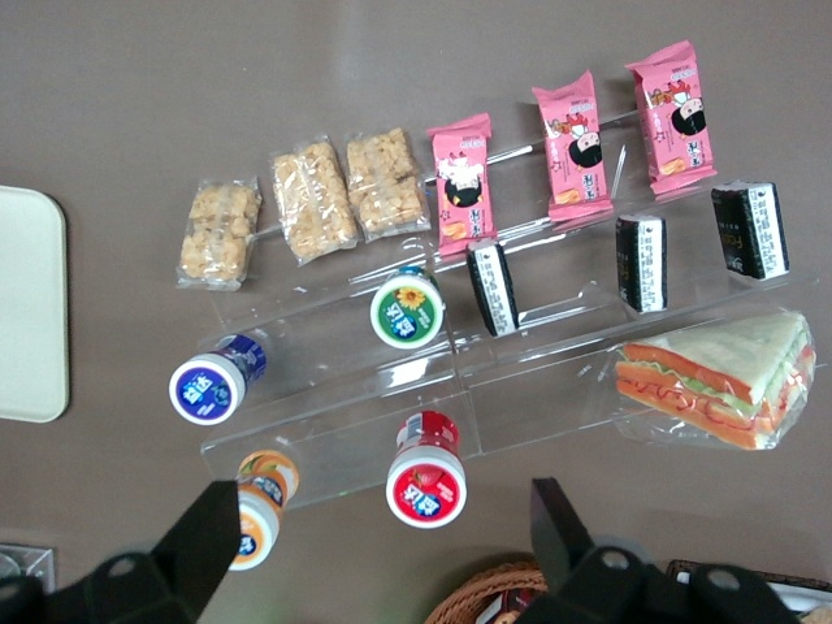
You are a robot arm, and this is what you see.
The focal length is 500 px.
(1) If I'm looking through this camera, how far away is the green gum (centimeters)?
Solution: 37.5 centimetres
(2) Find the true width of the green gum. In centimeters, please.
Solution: 5.7 centimetres
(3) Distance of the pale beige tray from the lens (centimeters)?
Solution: 55.8 centimetres
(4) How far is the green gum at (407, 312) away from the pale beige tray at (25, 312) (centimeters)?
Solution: 47.2 centimetres
